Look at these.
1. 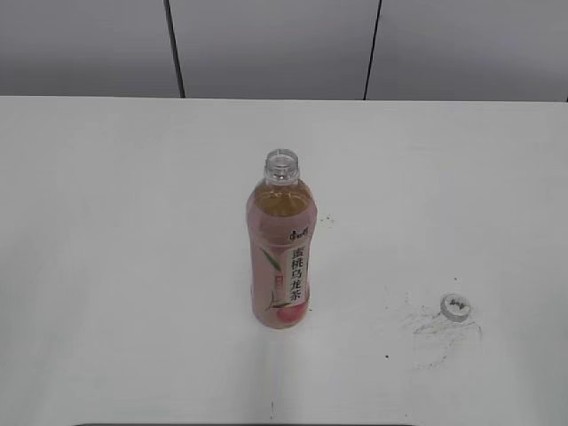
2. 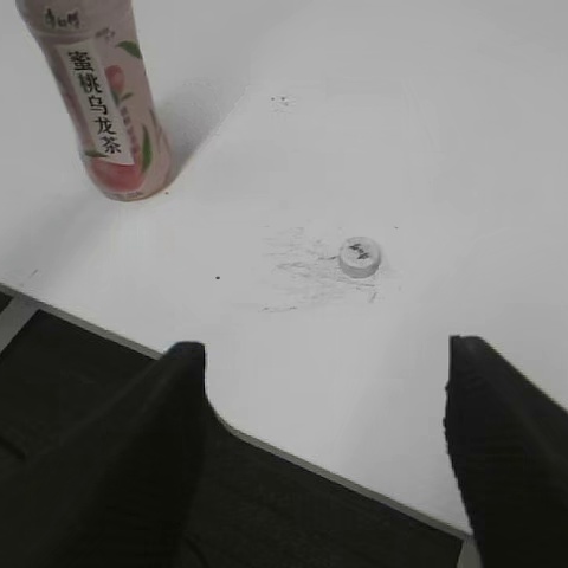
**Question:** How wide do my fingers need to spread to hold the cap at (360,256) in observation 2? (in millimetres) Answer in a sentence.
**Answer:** The cap at (360,256) in observation 2 is roughly 30 mm across.

